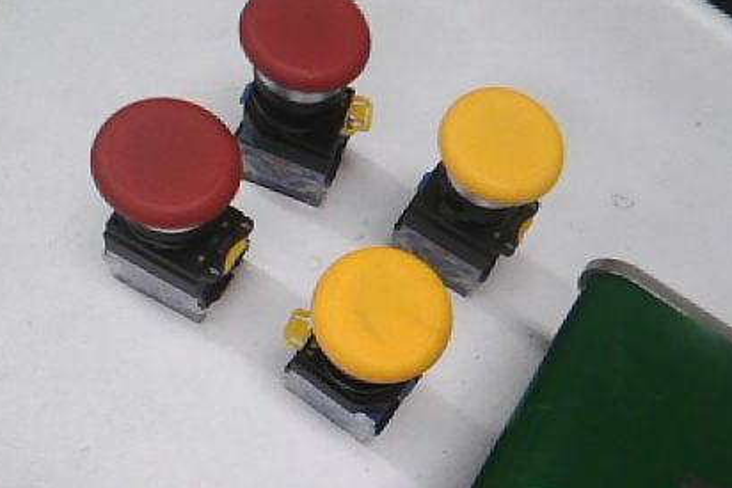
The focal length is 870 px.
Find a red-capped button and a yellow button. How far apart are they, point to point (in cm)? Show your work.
Red-capped button: at (166, 157), depth ≈ 22.9 cm
Yellow button: at (382, 304), depth ≈ 23.0 cm
Difference across the image ≈ 6.8 cm
Depth difference = 23.0 - 22.9 = 0.1 cm
Distance = sqrt(difference across the image^2 + depth difference^2) = sqrt(6.8^2 + 0.1^2) = 6.8 cm
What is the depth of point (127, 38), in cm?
32.3
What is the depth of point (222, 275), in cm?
26.3
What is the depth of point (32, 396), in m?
0.271
